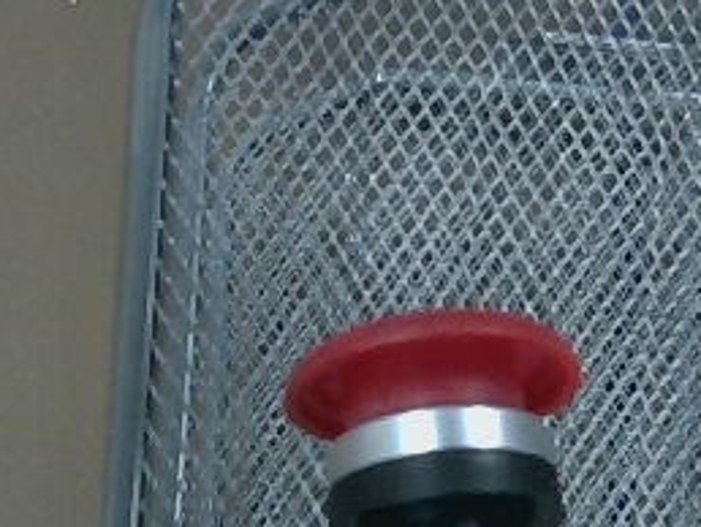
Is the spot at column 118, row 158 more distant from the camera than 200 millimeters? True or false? True
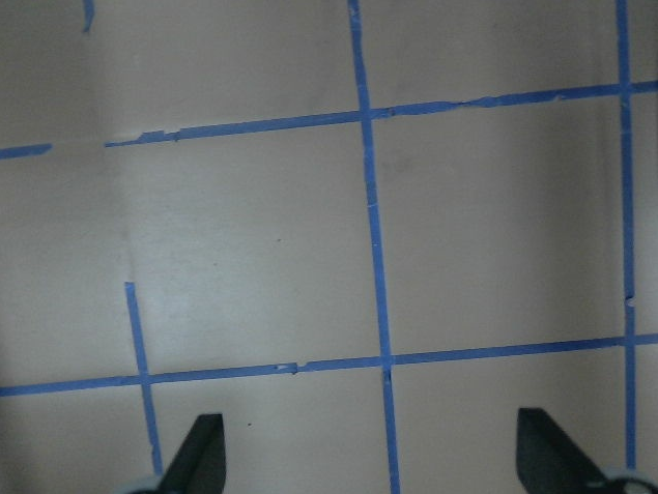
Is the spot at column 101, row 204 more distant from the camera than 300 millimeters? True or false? True
